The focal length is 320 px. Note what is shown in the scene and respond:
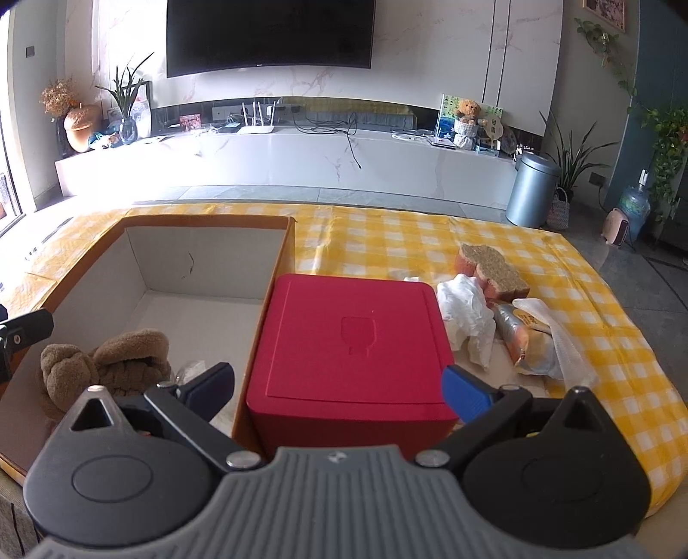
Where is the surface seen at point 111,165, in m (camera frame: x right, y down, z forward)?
(-1.448, -0.791, 1.559)

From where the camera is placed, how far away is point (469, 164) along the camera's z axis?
61.36 inches

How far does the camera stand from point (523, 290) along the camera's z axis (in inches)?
14.96

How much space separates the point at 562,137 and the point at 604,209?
0.76 m

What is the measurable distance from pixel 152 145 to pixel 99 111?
701 millimetres

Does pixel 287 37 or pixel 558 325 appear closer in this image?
pixel 558 325

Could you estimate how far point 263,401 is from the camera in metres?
0.15

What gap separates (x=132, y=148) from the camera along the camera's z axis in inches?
59.47

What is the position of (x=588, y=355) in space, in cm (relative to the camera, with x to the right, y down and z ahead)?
(33.1, 8.7, 32.9)

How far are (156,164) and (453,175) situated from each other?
1707mm

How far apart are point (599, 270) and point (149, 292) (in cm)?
184.5

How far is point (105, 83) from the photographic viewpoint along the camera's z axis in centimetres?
141.0

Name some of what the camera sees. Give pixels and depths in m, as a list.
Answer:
- wrapped bread roll [524,339]: 0.297 m
- box [206,254]: 0.335 m
- sponge [494,270]: 0.404 m
- red case [357,344]: 0.187 m
- desk [386,241]: 0.502 m
- plush [108,365]: 0.194 m

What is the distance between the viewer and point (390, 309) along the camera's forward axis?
21.3cm

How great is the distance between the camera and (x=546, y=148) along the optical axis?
64.68 inches

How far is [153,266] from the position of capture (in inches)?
13.62

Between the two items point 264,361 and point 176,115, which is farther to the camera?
point 176,115

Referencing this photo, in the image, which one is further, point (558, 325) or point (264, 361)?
point (558, 325)
